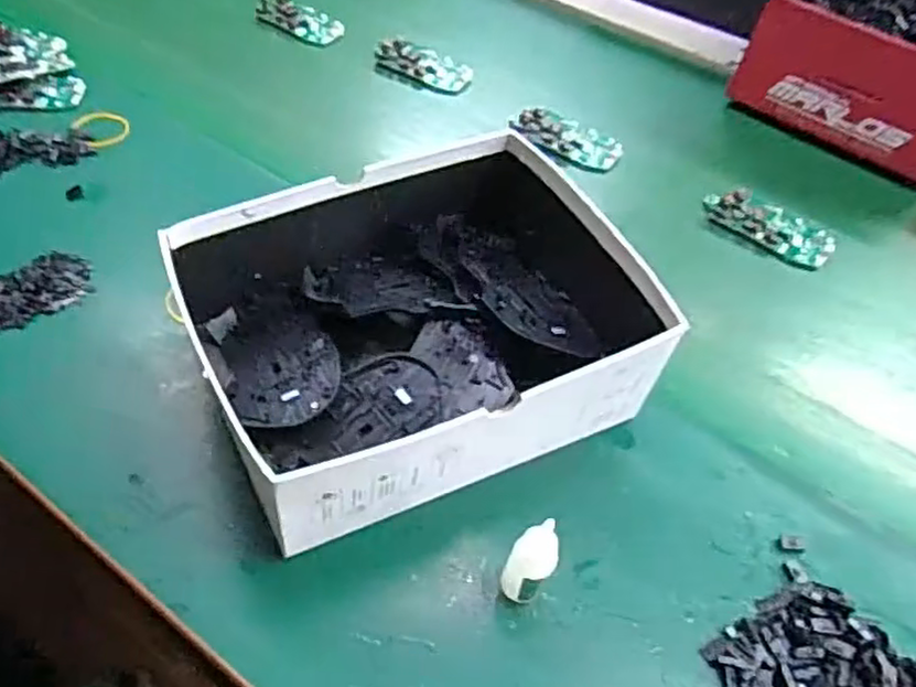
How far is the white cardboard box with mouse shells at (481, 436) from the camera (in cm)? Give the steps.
Edges: (221, 420), (637, 253)
Physical span ≈ 27.4 cm
Span in the image = √((637 − 221)² + (420 − 253)²) = 448 px
Focal length ≈ 750 px
Depth = focal length × physical span / span in the image = 750 × 27.4 / 448 = 45.9 cm
